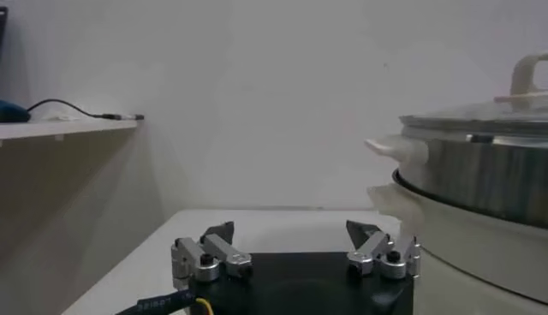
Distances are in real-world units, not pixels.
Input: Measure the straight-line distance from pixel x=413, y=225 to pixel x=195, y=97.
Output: roughly 0.522 metres
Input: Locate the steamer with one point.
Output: x=479, y=183
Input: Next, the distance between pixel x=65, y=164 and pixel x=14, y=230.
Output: roughly 0.232 metres
